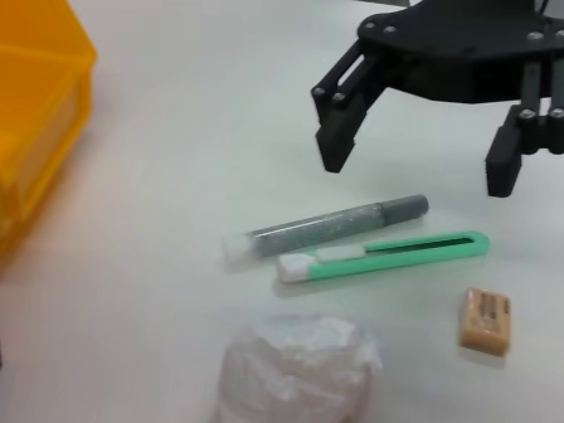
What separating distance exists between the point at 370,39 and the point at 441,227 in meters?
0.179

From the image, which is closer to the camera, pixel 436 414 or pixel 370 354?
pixel 370 354

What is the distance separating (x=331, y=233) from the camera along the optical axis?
1.396 ft

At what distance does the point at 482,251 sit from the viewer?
1.427 ft

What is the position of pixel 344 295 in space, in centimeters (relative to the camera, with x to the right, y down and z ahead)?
(3.2, 4.3, 39.7)

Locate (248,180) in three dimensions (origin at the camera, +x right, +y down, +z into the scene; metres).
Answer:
(-0.020, -0.019, 0.468)

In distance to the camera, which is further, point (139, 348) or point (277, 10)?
point (277, 10)

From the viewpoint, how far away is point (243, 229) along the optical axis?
43.0 cm

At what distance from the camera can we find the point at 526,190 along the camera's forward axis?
49.7 cm

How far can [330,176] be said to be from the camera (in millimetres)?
482

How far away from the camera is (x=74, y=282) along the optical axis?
381 millimetres

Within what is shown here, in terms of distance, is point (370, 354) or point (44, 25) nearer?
point (370, 354)

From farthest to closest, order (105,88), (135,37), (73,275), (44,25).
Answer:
1. (135,37)
2. (105,88)
3. (44,25)
4. (73,275)

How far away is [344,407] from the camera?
0.952ft

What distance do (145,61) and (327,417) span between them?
36.3cm

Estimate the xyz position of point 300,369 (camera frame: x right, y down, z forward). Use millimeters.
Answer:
(7, 58, 284)

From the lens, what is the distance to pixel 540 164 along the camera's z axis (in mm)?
525

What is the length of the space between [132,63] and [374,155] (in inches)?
7.78

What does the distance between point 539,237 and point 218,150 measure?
0.667ft

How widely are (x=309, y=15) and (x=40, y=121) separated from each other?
0.350 metres

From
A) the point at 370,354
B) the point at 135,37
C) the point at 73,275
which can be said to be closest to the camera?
the point at 370,354

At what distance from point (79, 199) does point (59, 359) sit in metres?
0.118

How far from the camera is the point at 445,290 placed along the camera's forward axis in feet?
1.346
